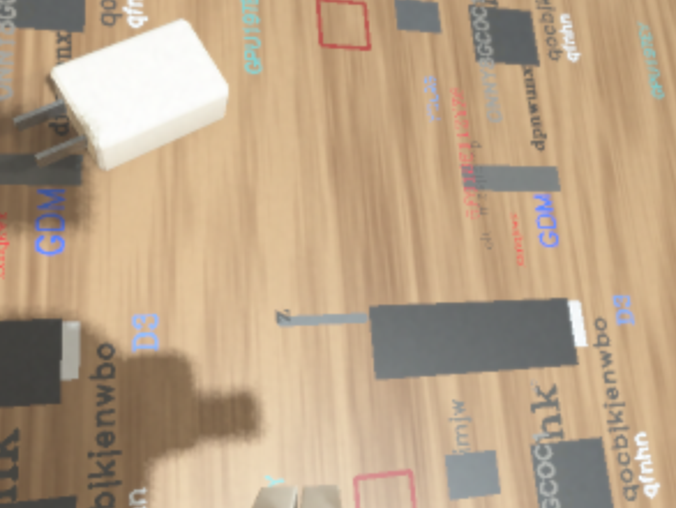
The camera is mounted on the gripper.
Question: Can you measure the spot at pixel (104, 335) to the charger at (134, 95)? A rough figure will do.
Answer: About 71 millimetres apart.

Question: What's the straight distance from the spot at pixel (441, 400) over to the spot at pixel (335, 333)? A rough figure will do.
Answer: Roughly 42 millimetres.

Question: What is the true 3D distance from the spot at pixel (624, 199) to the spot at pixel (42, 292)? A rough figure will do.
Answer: I'd say 209 millimetres.

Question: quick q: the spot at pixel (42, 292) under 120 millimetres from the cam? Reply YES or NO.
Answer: NO

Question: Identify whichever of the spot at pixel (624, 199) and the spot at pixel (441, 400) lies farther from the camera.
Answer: The spot at pixel (624, 199), it's more distant.

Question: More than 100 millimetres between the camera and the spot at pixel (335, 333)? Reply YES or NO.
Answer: YES

